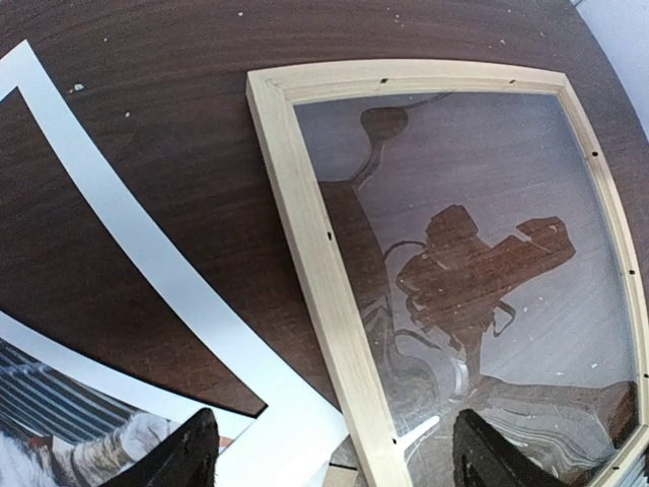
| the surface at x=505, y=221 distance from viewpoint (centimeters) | 25 |
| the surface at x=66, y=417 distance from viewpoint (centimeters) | 15 |
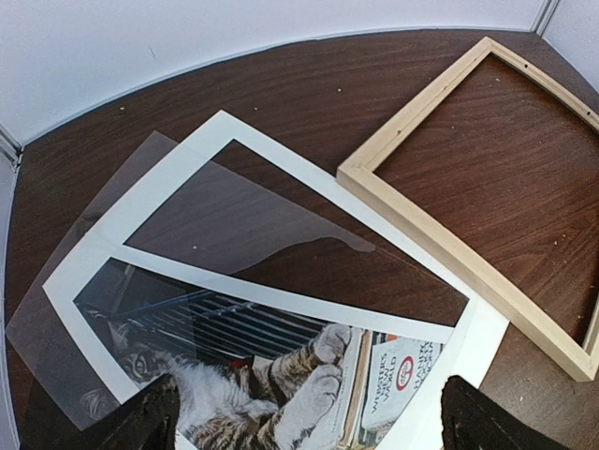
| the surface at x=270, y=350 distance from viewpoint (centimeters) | 25 |
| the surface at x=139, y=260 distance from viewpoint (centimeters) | 28 |
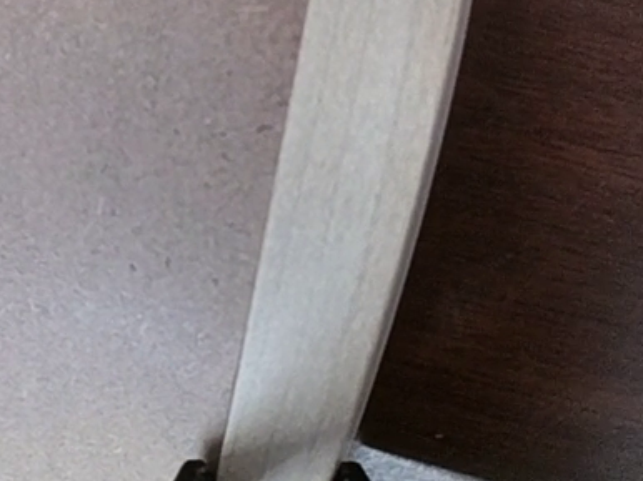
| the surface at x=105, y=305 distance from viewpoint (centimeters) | 9 |
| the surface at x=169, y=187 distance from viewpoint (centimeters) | 8 |
